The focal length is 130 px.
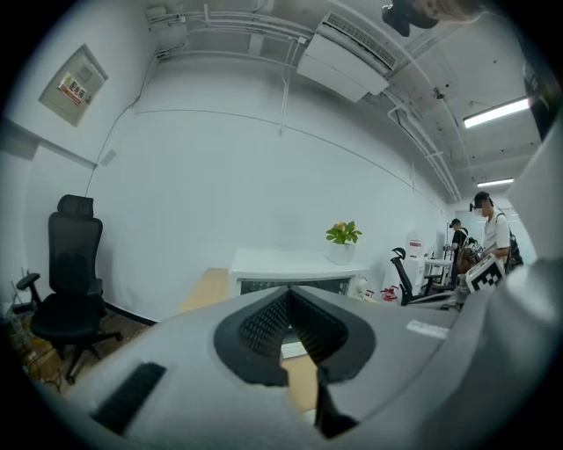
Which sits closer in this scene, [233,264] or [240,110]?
[233,264]

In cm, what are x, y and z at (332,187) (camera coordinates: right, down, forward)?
(48.9, -36.7, 130.3)

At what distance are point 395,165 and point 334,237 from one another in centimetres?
229.2

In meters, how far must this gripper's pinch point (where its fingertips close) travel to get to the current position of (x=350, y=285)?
0.348

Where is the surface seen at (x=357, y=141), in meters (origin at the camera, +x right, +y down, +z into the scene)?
(0.954, -1.076, 1.449)

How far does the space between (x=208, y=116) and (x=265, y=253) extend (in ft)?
4.520

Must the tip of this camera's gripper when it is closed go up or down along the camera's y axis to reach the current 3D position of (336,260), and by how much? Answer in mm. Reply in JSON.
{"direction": "down", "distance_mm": 69}

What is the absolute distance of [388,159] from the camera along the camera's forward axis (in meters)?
1.648

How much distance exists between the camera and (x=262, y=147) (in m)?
1.100

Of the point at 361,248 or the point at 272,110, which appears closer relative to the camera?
the point at 272,110

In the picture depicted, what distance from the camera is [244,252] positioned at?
430 mm

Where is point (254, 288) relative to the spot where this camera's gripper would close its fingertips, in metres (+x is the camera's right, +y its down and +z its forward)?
(-0.075, 0.093, 0.165)

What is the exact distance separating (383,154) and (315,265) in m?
2.211

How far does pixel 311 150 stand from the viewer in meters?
1.244

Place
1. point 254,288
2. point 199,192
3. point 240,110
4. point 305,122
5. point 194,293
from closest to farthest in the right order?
point 254,288
point 194,293
point 199,192
point 240,110
point 305,122

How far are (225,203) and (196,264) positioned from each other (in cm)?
54.8

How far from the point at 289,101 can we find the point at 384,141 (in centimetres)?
163.7

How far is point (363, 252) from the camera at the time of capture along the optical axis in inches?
56.36

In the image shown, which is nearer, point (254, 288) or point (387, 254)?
point (254, 288)

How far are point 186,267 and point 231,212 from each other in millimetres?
596

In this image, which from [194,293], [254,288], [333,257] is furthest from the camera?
[194,293]

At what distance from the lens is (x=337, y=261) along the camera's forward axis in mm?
403

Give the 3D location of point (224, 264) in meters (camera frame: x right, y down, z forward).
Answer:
(-0.484, 0.333, 0.997)

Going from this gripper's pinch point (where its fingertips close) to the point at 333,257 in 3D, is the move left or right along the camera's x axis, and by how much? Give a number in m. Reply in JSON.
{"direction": "right", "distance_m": 0.154}

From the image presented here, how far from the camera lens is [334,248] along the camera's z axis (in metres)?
0.414

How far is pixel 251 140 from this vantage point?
3.507ft

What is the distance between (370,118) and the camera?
1.573 meters
